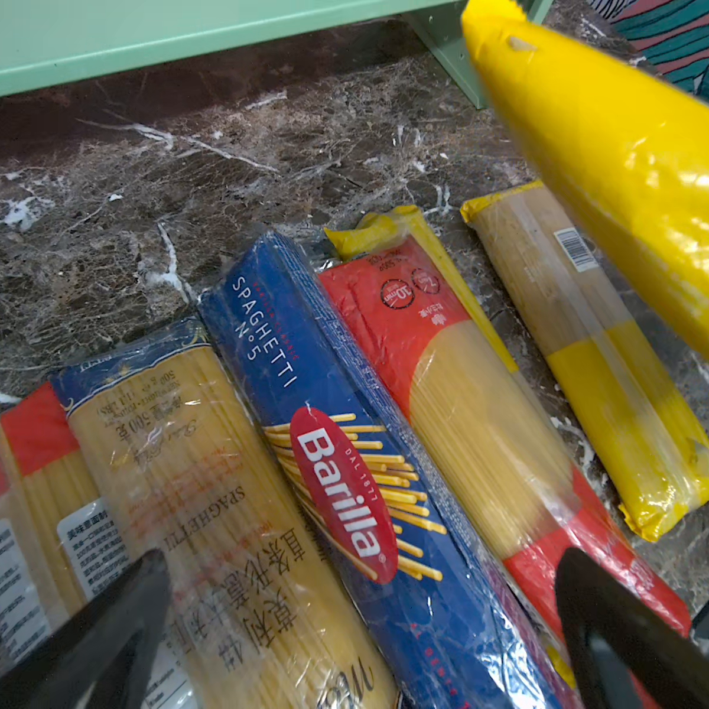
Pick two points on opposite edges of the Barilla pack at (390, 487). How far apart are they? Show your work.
Real size: about 6.2 cm
Endpoints: (319, 529), (432, 463)
Size in pixels = sqrt((432 - 319)^2 + (529 - 463)^2) = 131 px
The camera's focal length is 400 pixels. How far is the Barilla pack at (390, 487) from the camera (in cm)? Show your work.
Depth = focal length * real size / size in pixels = 400 * 6.2 / 131 = 18.9 cm
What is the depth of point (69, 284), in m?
0.279
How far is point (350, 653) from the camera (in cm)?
17.4
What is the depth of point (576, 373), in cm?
29.4
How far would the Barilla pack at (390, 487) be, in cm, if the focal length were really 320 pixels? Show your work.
Depth = focal length * real size / size in pixels = 320 * 6.2 / 131 = 15.1 cm
